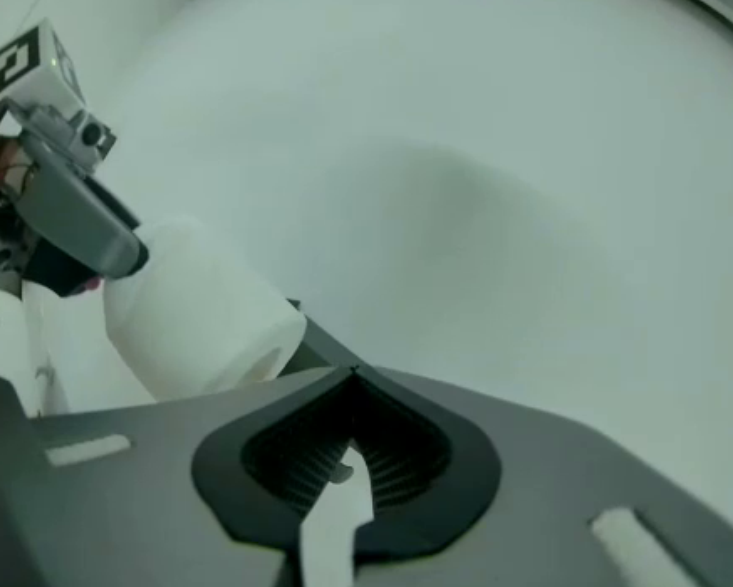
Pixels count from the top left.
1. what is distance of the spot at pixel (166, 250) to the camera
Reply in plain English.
Looking through the camera, the spot at pixel (166, 250) is about 111 mm away.
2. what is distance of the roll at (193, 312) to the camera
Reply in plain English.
Looking through the camera, the roll at (193, 312) is about 109 mm away.
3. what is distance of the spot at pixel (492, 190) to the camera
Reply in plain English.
Looking through the camera, the spot at pixel (492, 190) is about 254 mm away.
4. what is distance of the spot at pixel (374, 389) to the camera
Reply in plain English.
Looking through the camera, the spot at pixel (374, 389) is about 97 mm away.
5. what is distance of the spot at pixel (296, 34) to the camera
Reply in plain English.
Looking through the camera, the spot at pixel (296, 34) is about 376 mm away.
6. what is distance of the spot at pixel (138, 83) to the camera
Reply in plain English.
Looking through the camera, the spot at pixel (138, 83) is about 594 mm away.
